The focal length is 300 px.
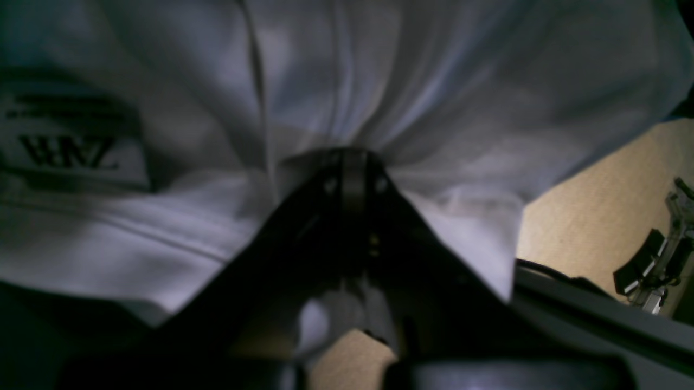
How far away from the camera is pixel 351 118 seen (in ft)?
0.35

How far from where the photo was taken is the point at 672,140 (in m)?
1.64

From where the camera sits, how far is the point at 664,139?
5.318 ft

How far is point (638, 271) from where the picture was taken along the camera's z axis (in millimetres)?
1584

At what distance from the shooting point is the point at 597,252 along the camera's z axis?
5.089 feet

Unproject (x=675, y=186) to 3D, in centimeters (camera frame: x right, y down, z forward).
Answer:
(188.2, -7.0, 168.0)

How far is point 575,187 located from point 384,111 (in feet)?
5.74

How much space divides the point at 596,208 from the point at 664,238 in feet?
1.94

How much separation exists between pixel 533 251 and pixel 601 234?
467mm

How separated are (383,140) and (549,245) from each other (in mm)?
1662

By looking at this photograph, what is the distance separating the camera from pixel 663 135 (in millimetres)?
1616

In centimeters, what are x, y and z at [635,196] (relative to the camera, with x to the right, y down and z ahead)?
(155.0, -1.0, 159.5)

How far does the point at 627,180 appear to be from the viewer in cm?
156.6

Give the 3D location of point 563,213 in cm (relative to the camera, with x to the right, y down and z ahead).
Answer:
(104.3, 7.5, 145.5)

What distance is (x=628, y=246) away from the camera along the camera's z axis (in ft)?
5.29

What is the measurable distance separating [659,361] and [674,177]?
235.1 cm

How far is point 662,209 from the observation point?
1.67 meters

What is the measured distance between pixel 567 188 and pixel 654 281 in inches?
29.38
